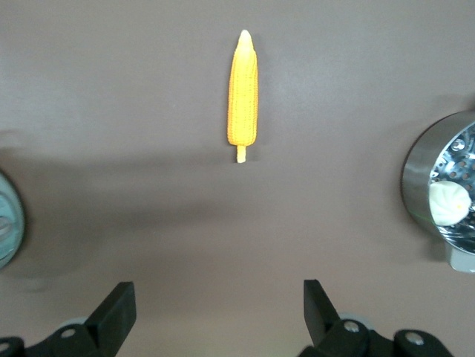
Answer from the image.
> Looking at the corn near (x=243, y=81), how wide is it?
4.7 centimeters
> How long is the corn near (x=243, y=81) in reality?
21.1 centimeters
